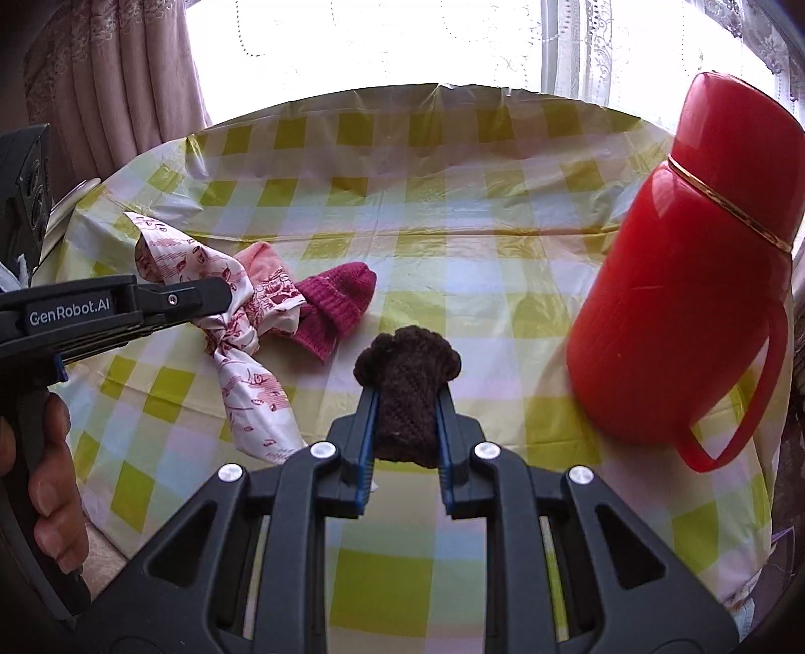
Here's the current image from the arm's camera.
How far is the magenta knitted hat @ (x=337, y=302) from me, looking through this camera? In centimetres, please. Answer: 23.4
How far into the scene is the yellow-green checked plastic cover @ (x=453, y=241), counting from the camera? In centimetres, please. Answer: 34.3
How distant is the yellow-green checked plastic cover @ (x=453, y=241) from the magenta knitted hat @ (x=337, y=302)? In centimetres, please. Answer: 16.8
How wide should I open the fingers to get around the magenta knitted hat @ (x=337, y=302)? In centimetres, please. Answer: 8.1
